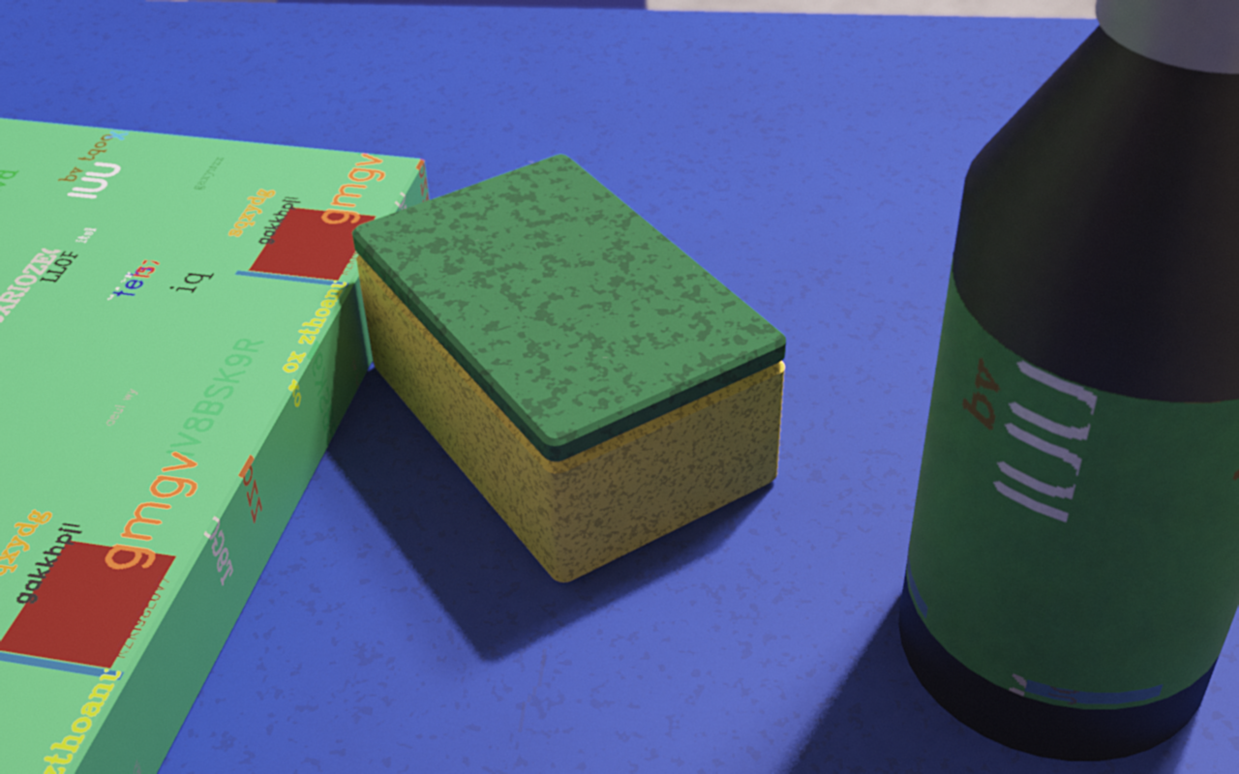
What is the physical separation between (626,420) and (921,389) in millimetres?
92

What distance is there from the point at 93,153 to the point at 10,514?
129mm

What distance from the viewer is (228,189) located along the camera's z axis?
0.365m

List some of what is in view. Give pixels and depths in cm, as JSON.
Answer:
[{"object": "sponge", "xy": [571, 361], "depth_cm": 29.1}]

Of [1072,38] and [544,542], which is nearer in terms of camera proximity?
[544,542]

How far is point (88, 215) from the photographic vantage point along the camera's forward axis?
1.174ft

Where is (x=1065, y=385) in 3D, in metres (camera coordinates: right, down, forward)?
(0.064, 0.000, 0.217)

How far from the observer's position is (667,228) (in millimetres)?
395

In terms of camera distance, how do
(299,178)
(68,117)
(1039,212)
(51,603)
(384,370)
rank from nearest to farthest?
(1039,212), (51,603), (384,370), (299,178), (68,117)

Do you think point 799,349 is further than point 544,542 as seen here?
Yes

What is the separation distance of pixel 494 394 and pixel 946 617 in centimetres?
9.3

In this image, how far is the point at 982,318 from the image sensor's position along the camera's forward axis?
0.225 m

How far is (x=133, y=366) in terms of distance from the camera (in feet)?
1.031

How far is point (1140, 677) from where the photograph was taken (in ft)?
0.825

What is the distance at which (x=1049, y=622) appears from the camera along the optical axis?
0.246m

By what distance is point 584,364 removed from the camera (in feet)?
0.953

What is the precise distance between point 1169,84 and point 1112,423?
4.9 centimetres

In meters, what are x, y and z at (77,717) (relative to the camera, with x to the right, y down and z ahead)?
(-0.088, 0.054, 0.245)
